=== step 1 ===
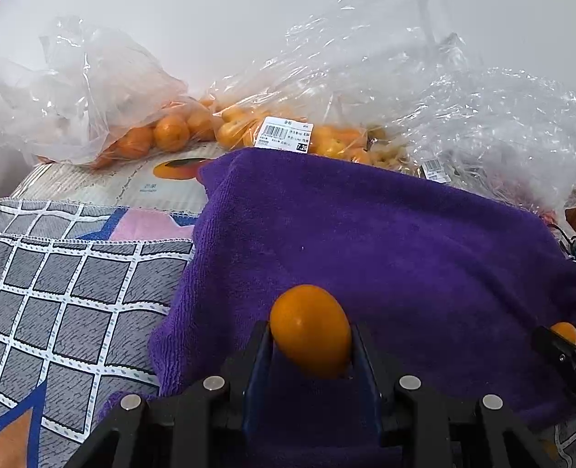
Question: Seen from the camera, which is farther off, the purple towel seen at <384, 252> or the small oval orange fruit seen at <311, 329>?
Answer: The purple towel

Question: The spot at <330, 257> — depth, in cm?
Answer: 18.5 cm

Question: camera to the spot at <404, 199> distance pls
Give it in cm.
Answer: 22.7 cm

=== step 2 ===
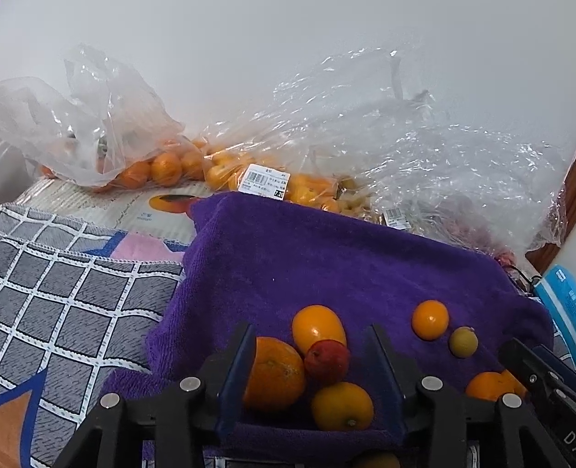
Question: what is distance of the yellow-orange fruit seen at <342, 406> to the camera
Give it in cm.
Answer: 11.6 cm

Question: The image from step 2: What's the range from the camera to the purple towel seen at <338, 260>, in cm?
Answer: 26.2 cm

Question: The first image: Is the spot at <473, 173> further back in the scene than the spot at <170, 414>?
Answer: Yep

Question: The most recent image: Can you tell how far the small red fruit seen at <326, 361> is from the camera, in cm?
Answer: 13.3 cm

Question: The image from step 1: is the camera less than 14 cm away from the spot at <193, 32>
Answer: Nope

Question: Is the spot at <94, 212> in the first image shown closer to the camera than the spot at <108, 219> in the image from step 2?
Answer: Yep

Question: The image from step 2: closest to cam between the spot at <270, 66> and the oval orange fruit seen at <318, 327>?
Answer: The oval orange fruit seen at <318, 327>

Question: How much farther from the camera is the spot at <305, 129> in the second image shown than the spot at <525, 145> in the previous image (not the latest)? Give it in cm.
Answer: 10.9 cm

